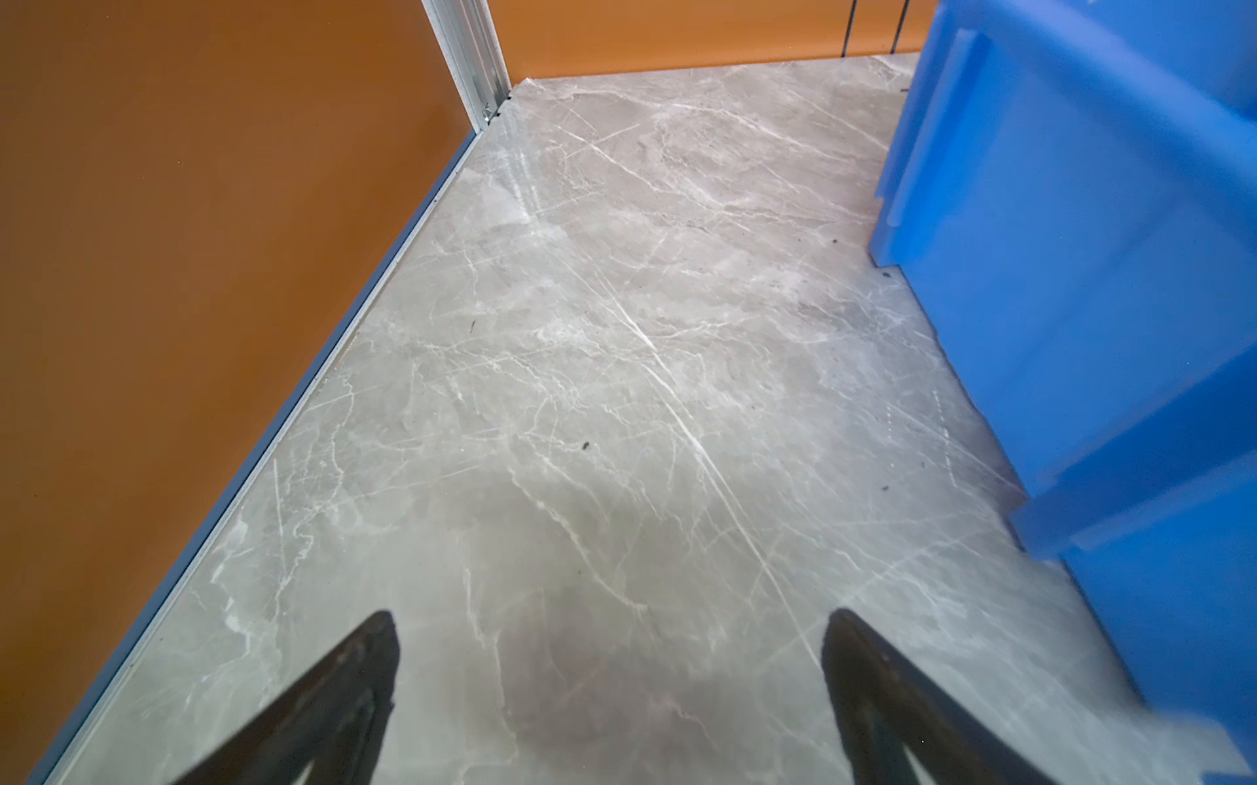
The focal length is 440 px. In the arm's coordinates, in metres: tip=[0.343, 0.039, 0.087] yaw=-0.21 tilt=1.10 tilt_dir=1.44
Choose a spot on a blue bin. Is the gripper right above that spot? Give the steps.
Blue bin: at (1067, 224)
Going straight down, the gripper lands at: (648, 674)
Gap right in the picture ≈ 0.133 m
Gap up in the picture ≈ 0.094 m
Picture right, in the arm's axes = (cos(yaw), sin(yaw)) = (cos(-0.21), sin(-0.21)) = (0.978, -0.208)
Picture up, in the arm's axes = (-sin(yaw), cos(yaw)) = (0.208, 0.978)
Move = gap right · picture right + gap up · picture up = 0.133 · (0.978, -0.208) + 0.094 · (0.208, 0.978) = (0.150, 0.064) m
New position = tip + move = (0.343, 0.039) + (0.150, 0.064) = (0.493, 0.103) m
Length of the move = √(0.150² + 0.064²) = 0.163 m
Lined up (within 0.02 m)? 0.163 ≥ 0.02, so no
